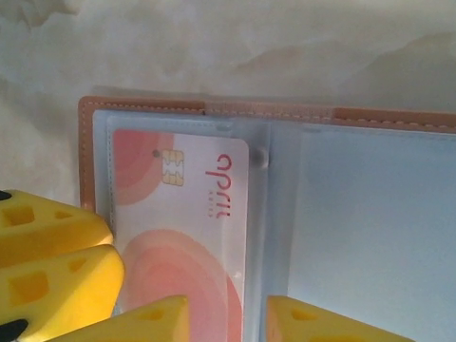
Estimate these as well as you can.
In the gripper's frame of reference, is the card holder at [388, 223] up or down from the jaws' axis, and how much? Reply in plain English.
The up/down offset of the card holder at [388, 223] from the tool axis, in gripper coordinates, is 0.9 in up.

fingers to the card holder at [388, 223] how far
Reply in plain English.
The distance separating the card holder at [388, 223] from the fingertips is 1.8 in.

